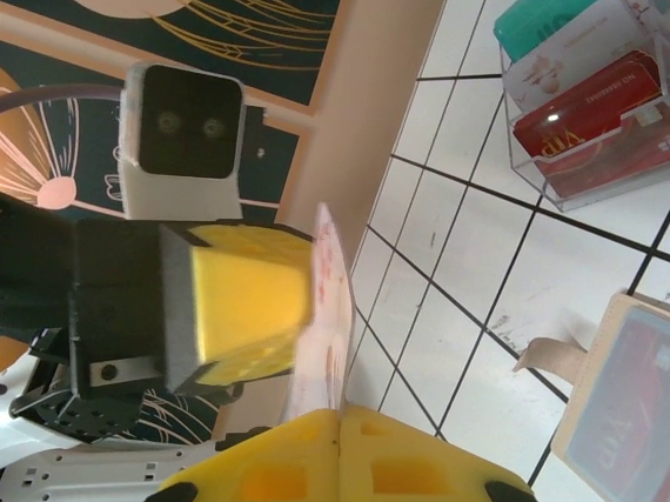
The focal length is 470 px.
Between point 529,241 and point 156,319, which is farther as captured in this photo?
point 529,241

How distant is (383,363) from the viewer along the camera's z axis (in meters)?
0.510

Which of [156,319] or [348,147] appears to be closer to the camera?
[156,319]

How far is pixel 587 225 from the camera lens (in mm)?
297

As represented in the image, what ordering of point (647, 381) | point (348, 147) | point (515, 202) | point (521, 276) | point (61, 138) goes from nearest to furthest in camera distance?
point (647, 381), point (521, 276), point (515, 202), point (61, 138), point (348, 147)

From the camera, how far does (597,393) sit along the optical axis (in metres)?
0.254

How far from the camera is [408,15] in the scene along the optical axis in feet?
2.103

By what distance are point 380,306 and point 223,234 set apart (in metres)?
0.412

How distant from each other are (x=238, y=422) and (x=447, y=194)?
562 millimetres

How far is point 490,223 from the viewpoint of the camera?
0.390m

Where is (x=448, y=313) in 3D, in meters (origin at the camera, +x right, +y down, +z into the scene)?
(0.102, 0.056, 0.417)

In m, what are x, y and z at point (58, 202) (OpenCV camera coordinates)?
(-0.364, -0.063, 0.602)

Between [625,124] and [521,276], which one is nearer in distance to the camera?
[625,124]

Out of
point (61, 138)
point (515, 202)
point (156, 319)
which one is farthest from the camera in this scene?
point (61, 138)

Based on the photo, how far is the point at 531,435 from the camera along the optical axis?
0.298 m

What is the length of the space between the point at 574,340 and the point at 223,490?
0.278 m

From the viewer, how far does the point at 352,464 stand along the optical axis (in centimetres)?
6.7

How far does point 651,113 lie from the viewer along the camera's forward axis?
23.3cm

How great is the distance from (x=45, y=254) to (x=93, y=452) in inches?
11.29

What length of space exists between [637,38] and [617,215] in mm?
98

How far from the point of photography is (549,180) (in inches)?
12.06

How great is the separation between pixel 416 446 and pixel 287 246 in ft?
0.296

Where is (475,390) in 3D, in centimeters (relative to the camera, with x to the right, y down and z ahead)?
(10.9, 10.9, 35.9)
